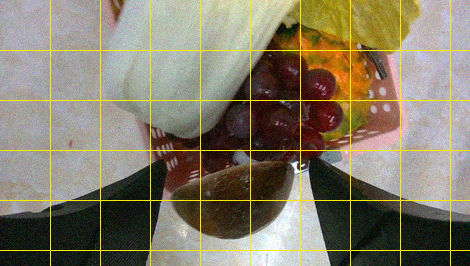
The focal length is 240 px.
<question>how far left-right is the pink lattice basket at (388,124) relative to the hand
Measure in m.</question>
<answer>0.129 metres to the right, roughly.</answer>
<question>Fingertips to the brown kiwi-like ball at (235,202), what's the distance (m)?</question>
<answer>0.030 metres from the fingertips.</answer>
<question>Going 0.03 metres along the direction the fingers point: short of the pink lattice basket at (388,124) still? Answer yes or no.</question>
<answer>yes</answer>
